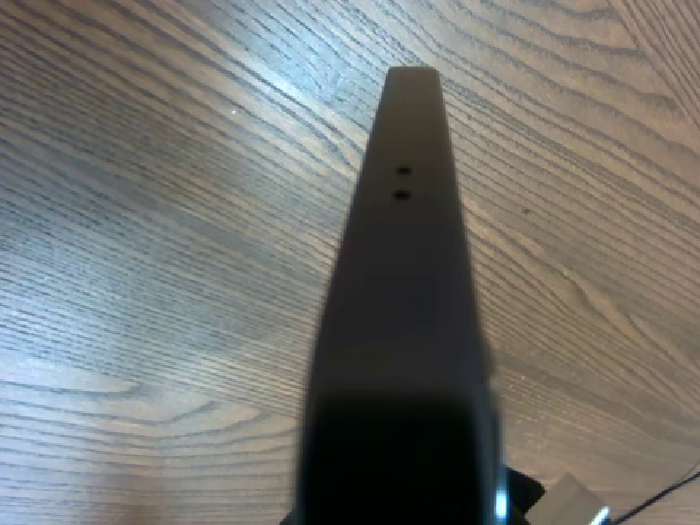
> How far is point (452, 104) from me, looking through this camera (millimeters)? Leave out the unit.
227
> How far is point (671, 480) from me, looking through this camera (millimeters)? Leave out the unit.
530
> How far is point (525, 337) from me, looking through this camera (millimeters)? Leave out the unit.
323
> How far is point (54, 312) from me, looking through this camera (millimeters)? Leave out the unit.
215
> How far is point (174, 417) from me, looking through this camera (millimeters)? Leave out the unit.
259
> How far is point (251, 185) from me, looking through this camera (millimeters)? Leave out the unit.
216
